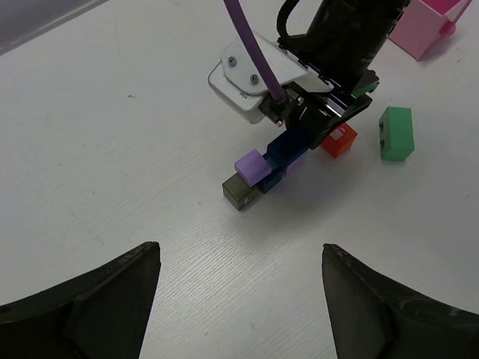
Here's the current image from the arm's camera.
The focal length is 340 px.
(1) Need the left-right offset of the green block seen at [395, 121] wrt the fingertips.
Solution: right 17.9 cm
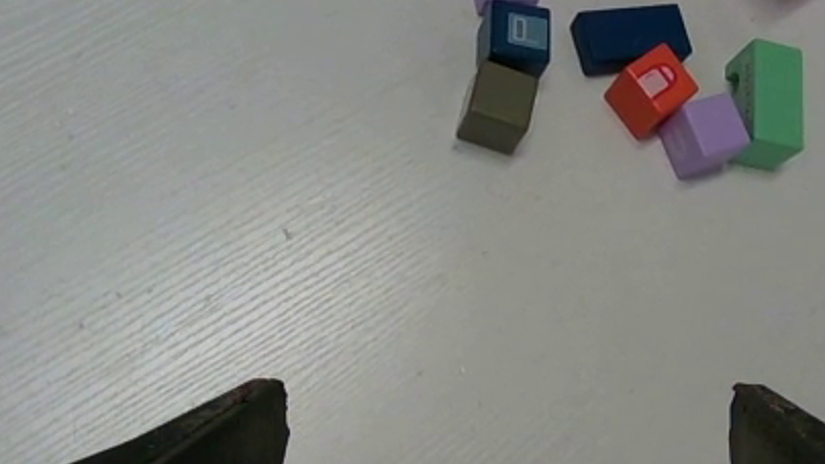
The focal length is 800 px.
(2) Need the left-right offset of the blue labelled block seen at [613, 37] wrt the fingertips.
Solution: right 4.5 cm
